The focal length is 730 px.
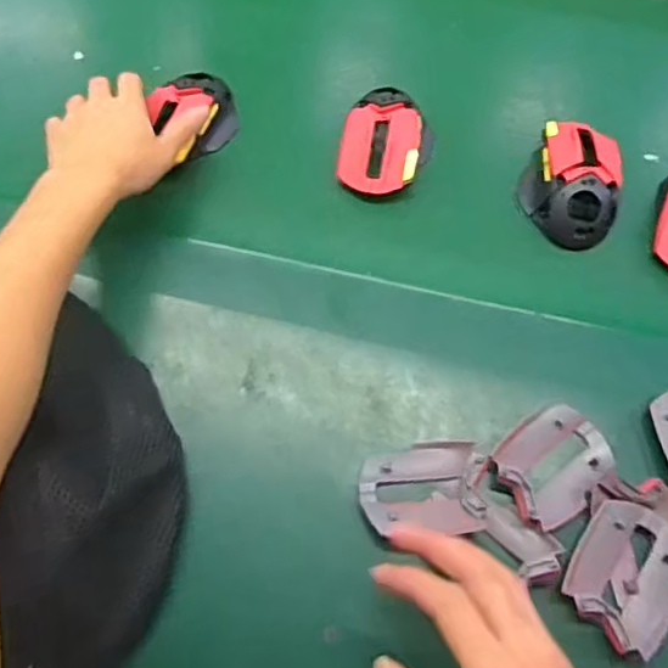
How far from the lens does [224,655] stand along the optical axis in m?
0.457

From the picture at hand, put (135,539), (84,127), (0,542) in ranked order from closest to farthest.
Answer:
(0,542) < (135,539) < (84,127)

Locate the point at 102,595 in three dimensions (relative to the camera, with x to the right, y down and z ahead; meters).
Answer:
(-0.133, 0.146, 0.438)

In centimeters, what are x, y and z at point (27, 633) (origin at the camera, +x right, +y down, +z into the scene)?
(-16.3, 15.5, 40.7)

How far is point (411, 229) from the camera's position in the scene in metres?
0.588

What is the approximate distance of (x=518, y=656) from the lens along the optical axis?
36.7cm

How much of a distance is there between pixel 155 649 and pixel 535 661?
21.8 cm

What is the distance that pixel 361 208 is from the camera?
584 millimetres

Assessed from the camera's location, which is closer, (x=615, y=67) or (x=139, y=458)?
(x=139, y=458)

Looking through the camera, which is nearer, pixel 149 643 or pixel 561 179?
pixel 149 643

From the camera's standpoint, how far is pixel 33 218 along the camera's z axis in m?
0.427

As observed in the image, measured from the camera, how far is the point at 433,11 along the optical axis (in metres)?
0.714

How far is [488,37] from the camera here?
2.342ft

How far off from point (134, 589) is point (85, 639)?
3.5 cm

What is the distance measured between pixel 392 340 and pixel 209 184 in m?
0.193

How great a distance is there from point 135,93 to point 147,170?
0.070 metres

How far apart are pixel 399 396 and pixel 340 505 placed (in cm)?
8.3

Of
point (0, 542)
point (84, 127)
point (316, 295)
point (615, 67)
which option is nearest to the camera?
point (0, 542)

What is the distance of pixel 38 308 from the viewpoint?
1.308ft

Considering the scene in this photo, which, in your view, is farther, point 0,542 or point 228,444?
point 228,444

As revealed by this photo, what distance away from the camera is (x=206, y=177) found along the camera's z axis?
58.8cm

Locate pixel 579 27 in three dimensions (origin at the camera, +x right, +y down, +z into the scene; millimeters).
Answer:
(243, -304, 702)

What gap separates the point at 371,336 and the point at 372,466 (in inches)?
4.41
